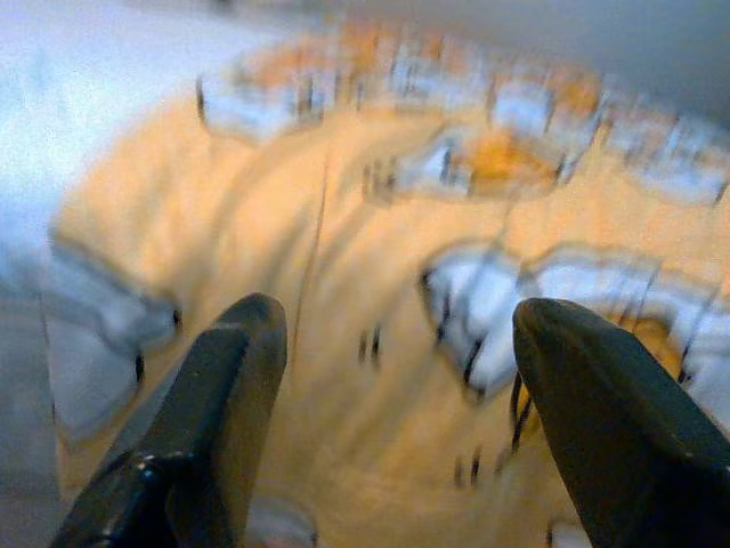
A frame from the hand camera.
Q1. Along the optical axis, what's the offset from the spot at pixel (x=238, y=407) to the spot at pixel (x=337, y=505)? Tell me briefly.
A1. By about 27.2 cm.

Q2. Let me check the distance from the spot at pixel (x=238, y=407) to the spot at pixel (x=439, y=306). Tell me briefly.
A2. Somewhere around 27.0 cm.

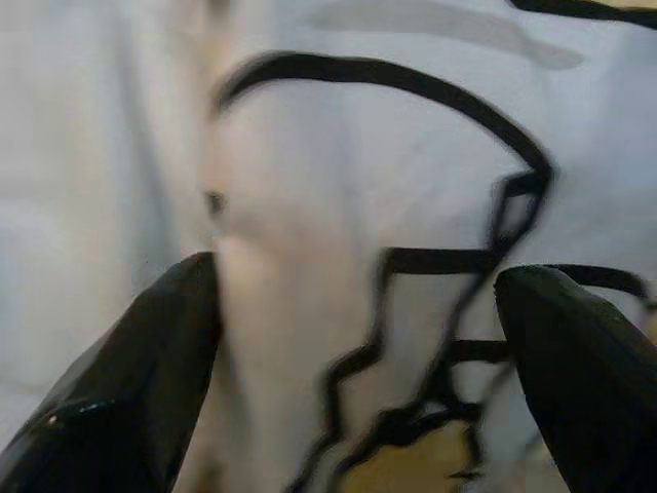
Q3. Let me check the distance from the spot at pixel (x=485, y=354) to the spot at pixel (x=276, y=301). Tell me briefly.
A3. Somewhere around 5.9 cm.

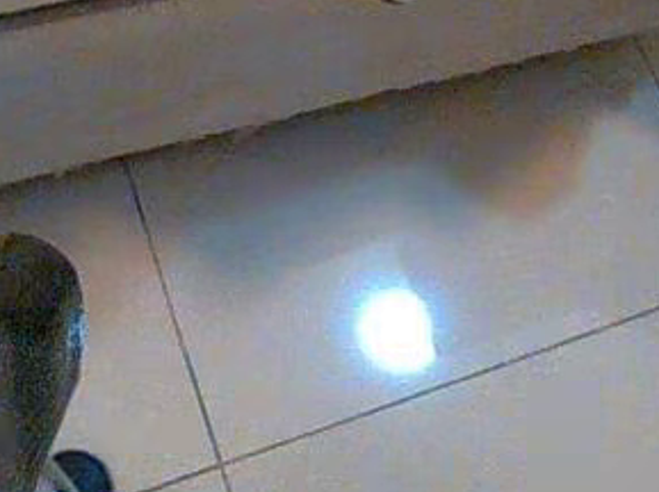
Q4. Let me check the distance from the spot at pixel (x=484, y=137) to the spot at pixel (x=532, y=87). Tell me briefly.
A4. Somewhere around 8.2 cm.

